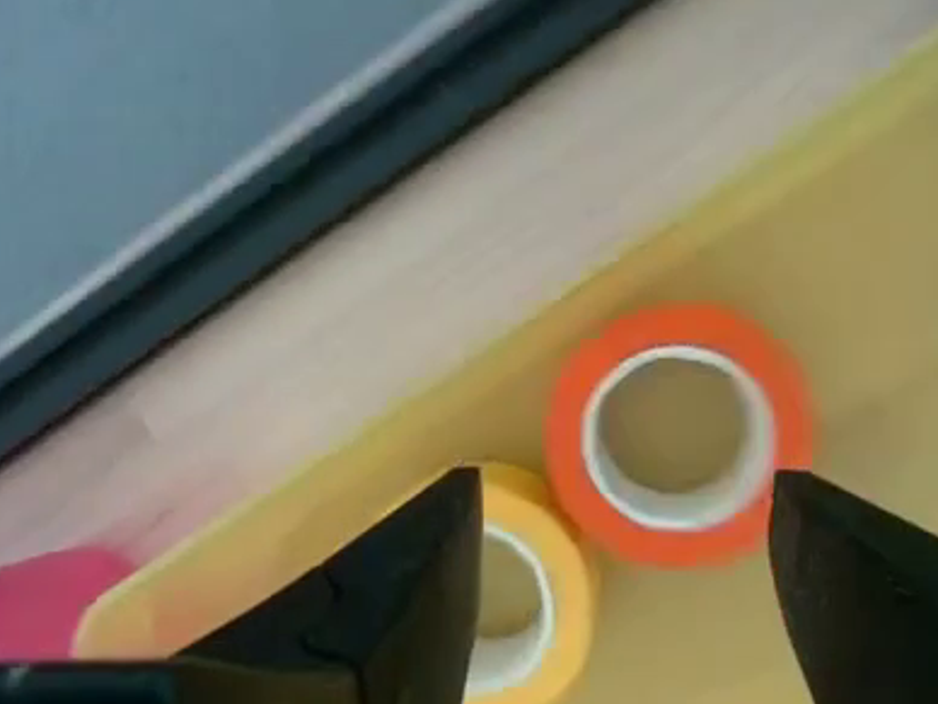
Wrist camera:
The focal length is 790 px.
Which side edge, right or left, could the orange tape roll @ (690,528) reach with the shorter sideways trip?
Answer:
right
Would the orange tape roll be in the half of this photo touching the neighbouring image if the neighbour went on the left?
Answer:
no
